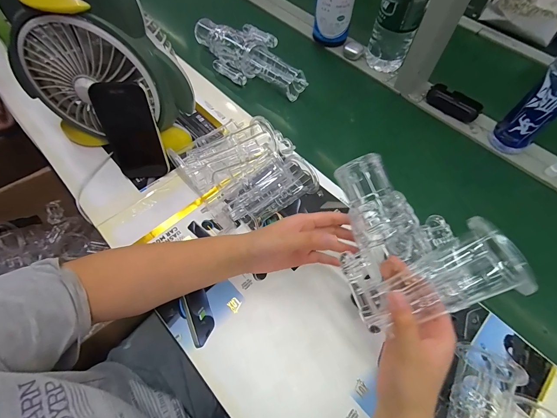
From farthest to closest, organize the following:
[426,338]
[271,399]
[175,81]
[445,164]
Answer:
[445,164] → [175,81] → [271,399] → [426,338]

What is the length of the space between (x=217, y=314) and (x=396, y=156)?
1.501 ft

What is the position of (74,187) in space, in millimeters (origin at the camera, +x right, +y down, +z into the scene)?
(-339, -36, 486)

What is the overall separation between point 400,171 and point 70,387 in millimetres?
589

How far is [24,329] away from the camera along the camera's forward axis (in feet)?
0.870

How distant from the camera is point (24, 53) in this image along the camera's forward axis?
1.296 feet

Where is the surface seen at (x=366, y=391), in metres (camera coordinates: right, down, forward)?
(0.107, 0.223, 0.348)

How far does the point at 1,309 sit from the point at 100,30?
32.7 cm

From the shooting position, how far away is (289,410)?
0.347m

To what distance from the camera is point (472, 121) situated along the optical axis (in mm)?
592

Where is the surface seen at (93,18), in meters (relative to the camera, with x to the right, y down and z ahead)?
(-0.225, -0.231, 0.355)

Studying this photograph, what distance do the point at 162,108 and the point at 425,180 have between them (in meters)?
0.519

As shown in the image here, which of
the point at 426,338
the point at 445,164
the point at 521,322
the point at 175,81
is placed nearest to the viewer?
the point at 426,338

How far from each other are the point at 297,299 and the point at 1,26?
2.542 feet

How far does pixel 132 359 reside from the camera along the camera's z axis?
463 millimetres

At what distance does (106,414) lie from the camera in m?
0.271

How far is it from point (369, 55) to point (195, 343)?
70.8 cm

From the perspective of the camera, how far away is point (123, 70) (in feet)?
1.320

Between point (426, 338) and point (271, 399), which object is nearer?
point (426, 338)

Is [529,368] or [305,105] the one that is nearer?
[529,368]

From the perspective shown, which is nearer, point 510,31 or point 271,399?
point 271,399

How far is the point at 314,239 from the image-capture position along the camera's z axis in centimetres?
30.9

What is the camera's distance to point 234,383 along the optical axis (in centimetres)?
36.2
